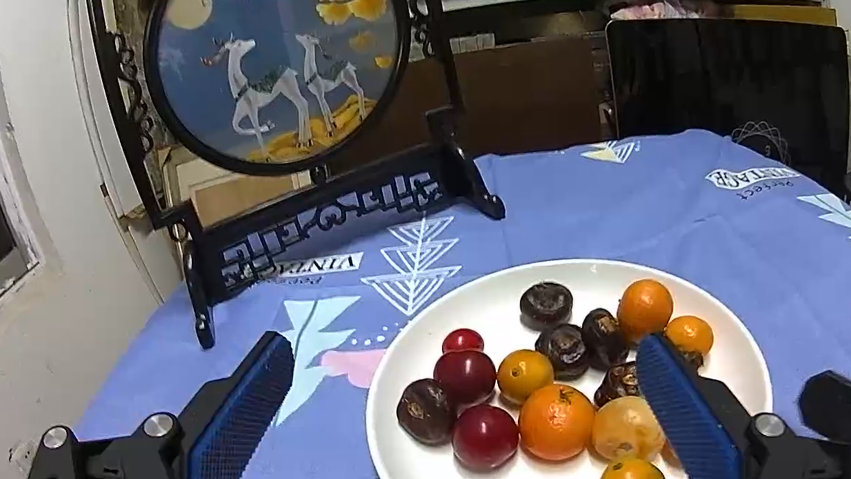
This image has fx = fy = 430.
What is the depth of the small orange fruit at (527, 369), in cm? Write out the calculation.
True size ≈ 3.5 cm
Opposite edges: (500, 389), (546, 356)
Size in pixels = sqrt((546 - 500)^2 + (389 - 356)^2) = 57 px
Depth = focal length * true size / size in pixels = 430 * 3.5 / 57 = 26.4 cm
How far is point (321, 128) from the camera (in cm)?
45.5
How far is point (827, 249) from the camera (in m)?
0.31
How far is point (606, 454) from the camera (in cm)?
19.8
